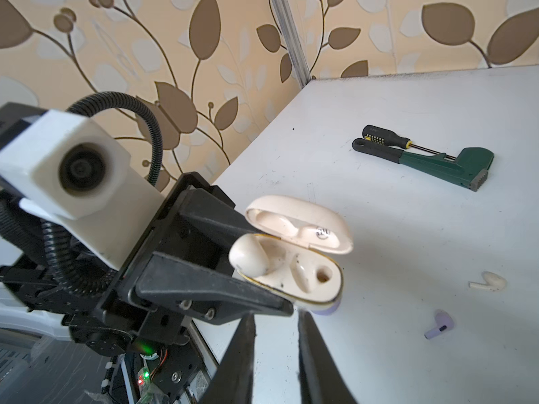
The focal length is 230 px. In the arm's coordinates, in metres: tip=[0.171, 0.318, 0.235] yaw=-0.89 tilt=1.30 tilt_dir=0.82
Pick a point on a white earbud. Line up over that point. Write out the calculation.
White earbud: at (492, 281)
Spot straight below the gripper: (365, 400)
Offset right in the image: about 0.161 m
Offset up in the image: about 0.089 m
Image right, in the arm's axes = (cos(yaw), sin(yaw)) = (cos(-0.89), sin(-0.89)) = (0.629, -0.777)
Image up, in the arm's axes = (-sin(yaw), cos(yaw)) = (0.777, 0.629)
Move = offset right * image right + offset up * image up = 0.161 * (0.629, -0.777) + 0.089 * (0.777, 0.629) = (0.170, -0.069) m
New position = tip + move = (0.171, 0.318) + (0.170, -0.069) = (0.341, 0.249) m
Length of the move = sqrt(0.170^2 + (-0.069)^2) = 0.183 m
Already lined up (within 0.02 m)? 0.183 >= 0.02, so no
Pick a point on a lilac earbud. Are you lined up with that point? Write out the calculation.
Lilac earbud: at (441, 323)
Spot straight below the gripper: (365, 400)
Offset right in the image: about 0.097 m
Offset up in the image: about 0.058 m
Image right, in the arm's axes = (cos(yaw), sin(yaw)) = (cos(-0.89), sin(-0.89)) = (0.629, -0.777)
Image up, in the arm's axes = (-sin(yaw), cos(yaw)) = (0.777, 0.629)
Move = offset right * image right + offset up * image up = 0.097 * (0.629, -0.777) + 0.058 * (0.777, 0.629) = (0.106, -0.039) m
New position = tip + move = (0.171, 0.318) + (0.106, -0.039) = (0.277, 0.279) m
Length of the move = sqrt(0.106^2 + (-0.039)^2) = 0.113 m
Lined up (within 0.02 m)? 0.113 >= 0.02, so no
